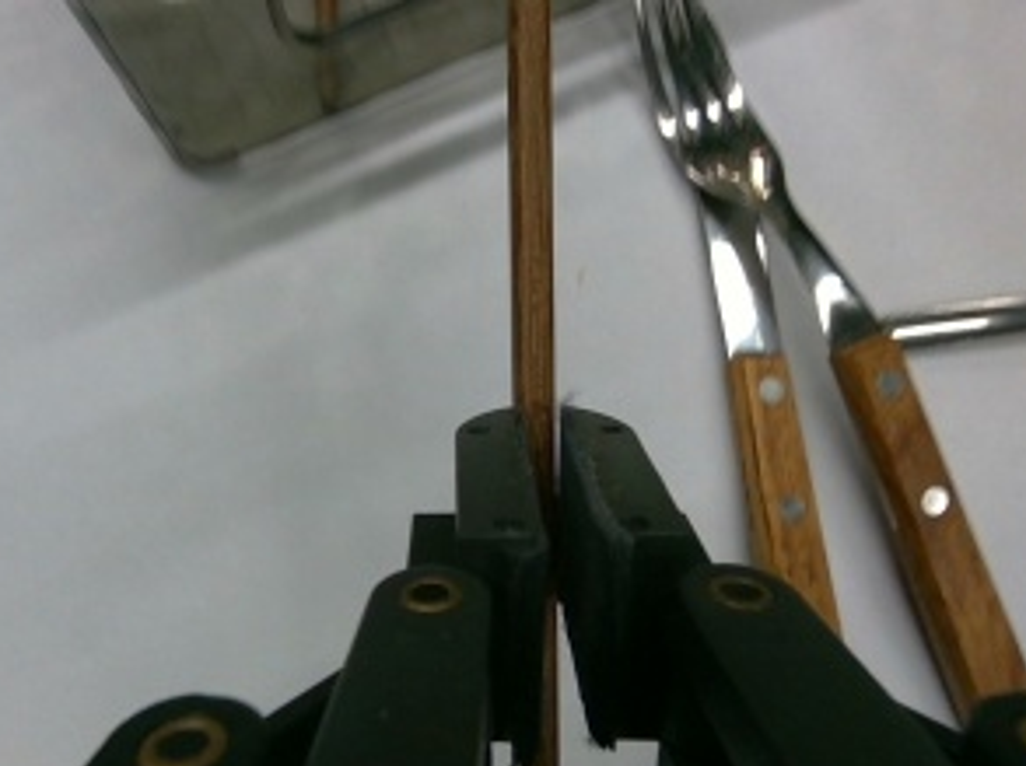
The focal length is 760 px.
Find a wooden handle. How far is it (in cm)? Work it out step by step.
Pixel: (954, 589)
Edge pixels: (898, 536), (963, 511)
Size in pixels = √((963 - 898)² + (536 - 511)²) = 70 px
Real size ≈ 1.4 cm
Depth = focal length · real size / size in pixels = 760 · 1.4 / 70 = 15.2 cm
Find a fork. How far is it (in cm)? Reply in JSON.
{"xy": [709, 131], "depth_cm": 19.3}
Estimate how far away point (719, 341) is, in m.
0.185
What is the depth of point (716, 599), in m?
0.068
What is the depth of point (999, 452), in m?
0.183
